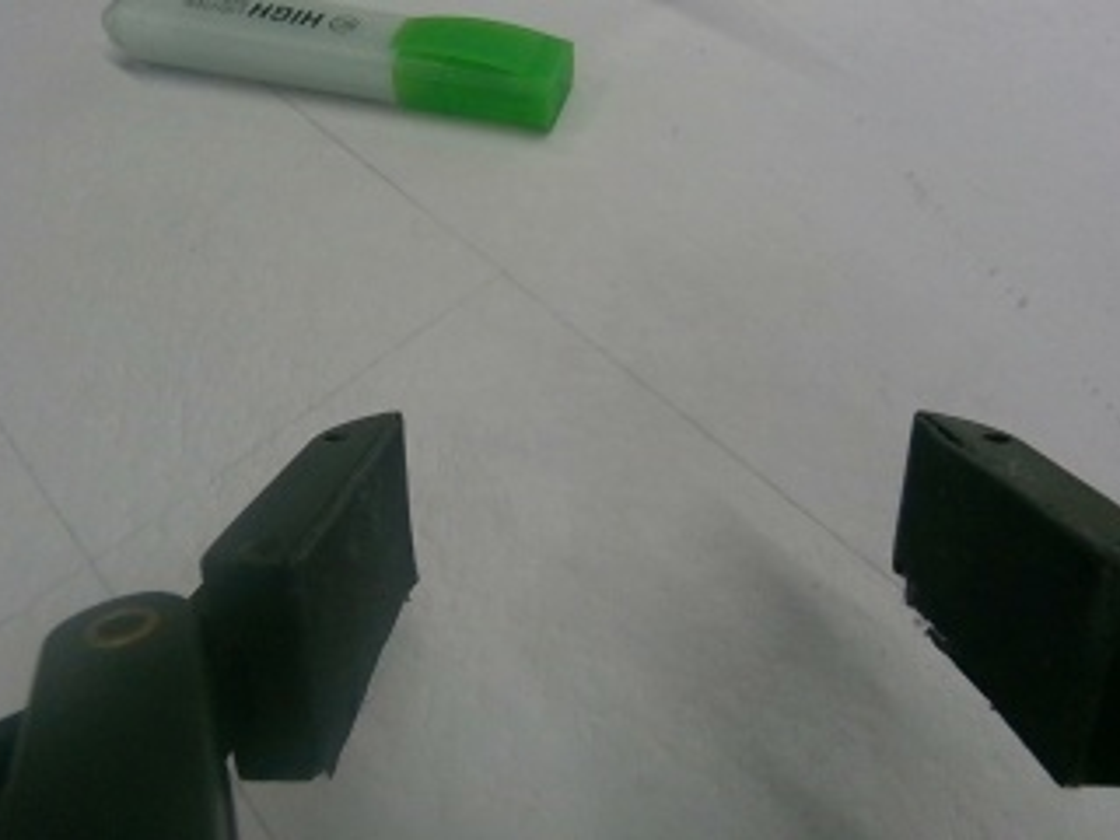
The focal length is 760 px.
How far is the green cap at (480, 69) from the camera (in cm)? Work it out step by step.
True size ≈ 4.1 cm
Edge pixels: (398, 55), (567, 85)
Apparent size = √((567 − 398)² + (85 − 55)²) = 172 px
Distance = focal length × true size ÷ apparent size = 760 × 4.1 ÷ 172 = 18.1 cm
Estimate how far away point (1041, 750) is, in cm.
7.4
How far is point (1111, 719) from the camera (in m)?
0.069
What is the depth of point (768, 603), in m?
0.125
